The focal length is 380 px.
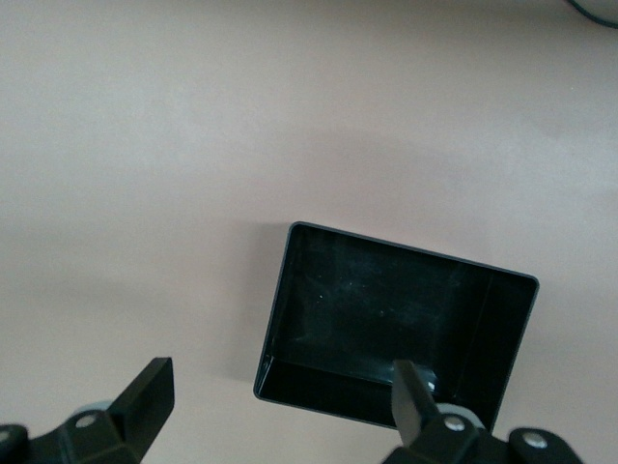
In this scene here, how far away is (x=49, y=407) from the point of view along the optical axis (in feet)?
1.985

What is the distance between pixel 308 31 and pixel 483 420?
59.8 centimetres

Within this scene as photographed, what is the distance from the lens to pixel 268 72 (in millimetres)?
536

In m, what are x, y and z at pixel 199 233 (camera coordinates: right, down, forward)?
(-0.170, 0.000, 0.566)

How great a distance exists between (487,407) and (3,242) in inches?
29.75

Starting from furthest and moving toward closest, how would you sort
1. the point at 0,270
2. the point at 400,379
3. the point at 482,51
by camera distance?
the point at 0,270
the point at 482,51
the point at 400,379

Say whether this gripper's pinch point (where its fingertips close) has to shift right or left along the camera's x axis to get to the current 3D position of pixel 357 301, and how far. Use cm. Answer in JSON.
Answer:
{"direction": "right", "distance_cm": 8.2}

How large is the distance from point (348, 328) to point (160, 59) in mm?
487

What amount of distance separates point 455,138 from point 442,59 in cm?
11.3

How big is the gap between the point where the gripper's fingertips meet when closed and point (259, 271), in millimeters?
414

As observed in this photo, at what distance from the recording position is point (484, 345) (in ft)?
1.803

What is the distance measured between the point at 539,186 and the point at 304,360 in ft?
1.450

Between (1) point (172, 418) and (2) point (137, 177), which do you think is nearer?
(2) point (137, 177)

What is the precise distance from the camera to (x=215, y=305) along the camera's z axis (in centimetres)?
58.0

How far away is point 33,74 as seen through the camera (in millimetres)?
543

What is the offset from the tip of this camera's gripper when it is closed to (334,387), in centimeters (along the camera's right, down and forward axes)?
(4.5, 17.0, 39.3)

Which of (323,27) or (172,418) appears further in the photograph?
(172,418)

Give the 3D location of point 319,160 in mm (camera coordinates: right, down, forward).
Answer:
(11, -106, 550)

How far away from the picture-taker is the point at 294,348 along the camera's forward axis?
1.927ft

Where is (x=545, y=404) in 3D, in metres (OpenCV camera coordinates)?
(0.373, 0.273, 0.591)

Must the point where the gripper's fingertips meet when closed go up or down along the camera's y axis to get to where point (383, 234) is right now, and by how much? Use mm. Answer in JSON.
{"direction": "up", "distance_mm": 58}

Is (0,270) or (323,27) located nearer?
(323,27)

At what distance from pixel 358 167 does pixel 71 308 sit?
1.632ft

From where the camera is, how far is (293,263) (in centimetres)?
56.8

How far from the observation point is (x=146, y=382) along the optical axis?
0.417 feet

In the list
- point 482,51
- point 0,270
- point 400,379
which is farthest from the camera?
point 0,270

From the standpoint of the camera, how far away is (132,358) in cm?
59.3
